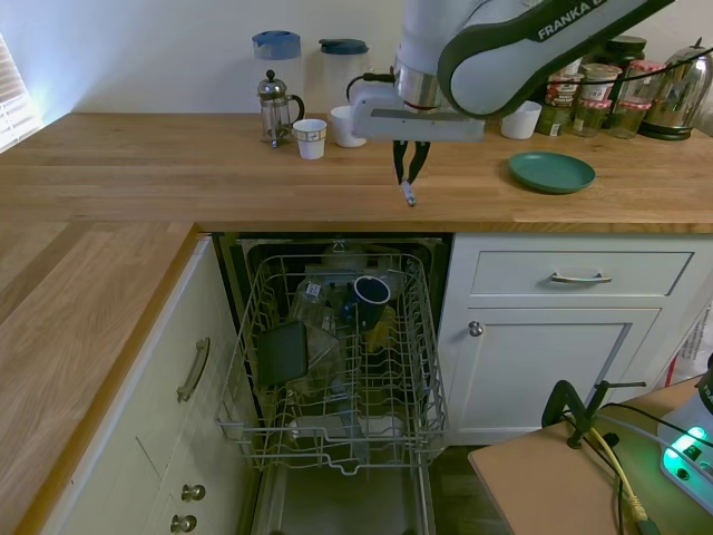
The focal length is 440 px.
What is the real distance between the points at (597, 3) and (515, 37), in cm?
7.0
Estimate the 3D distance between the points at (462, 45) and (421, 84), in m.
0.129
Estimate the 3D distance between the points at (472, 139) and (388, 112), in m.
0.141
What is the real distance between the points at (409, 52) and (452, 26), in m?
0.064
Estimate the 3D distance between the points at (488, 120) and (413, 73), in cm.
13.6
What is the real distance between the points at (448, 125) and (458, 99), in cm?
18.4
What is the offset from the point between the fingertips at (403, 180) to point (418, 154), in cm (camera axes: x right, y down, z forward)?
1.7, -2.9, -6.0
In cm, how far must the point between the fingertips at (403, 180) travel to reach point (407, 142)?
9.1
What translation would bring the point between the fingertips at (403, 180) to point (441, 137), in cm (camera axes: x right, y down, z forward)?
4.8, -4.6, -9.5
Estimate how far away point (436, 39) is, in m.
0.525
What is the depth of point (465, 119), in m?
0.649
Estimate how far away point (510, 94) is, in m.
0.453
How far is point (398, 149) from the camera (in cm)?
69.9
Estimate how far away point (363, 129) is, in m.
0.660
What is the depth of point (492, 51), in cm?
43.2
